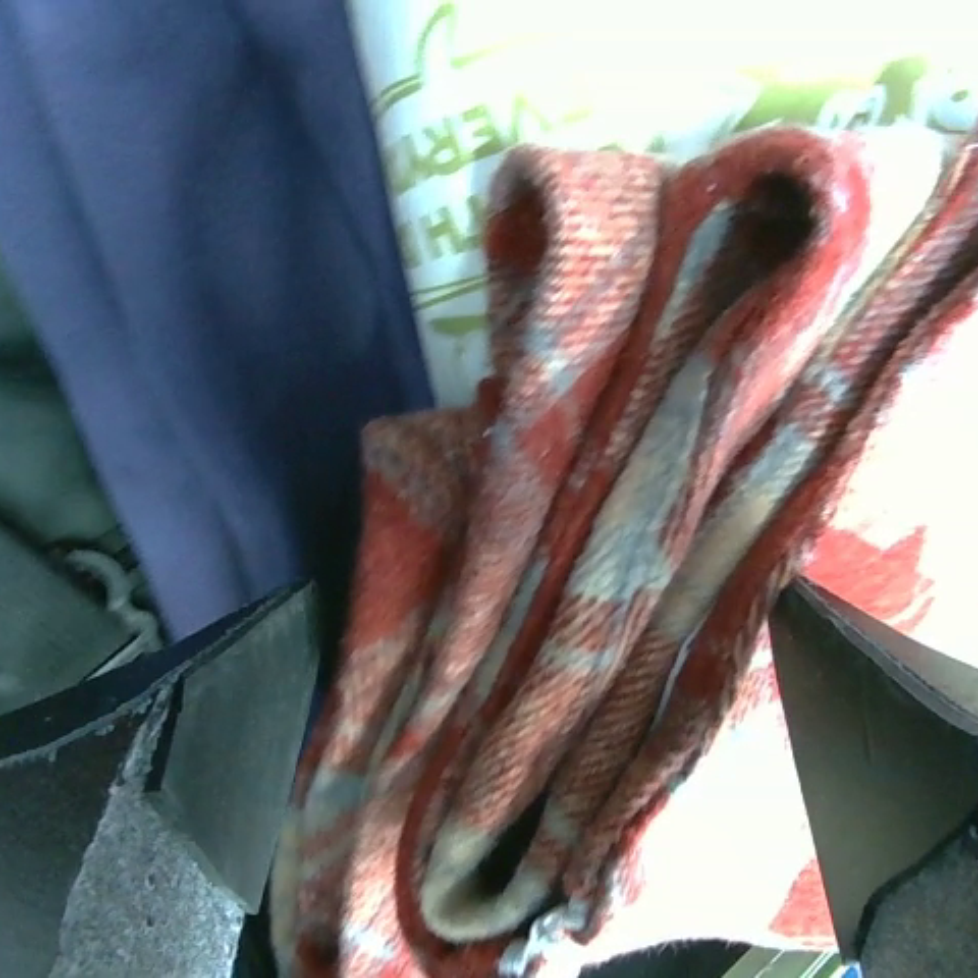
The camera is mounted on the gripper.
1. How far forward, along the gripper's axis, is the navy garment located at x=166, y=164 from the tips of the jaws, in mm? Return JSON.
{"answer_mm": 50}
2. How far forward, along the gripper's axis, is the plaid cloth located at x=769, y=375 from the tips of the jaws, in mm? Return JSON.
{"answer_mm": 9}
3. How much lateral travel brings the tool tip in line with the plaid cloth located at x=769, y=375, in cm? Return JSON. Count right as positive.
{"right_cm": 3}
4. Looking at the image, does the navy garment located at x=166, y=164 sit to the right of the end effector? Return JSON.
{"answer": false}
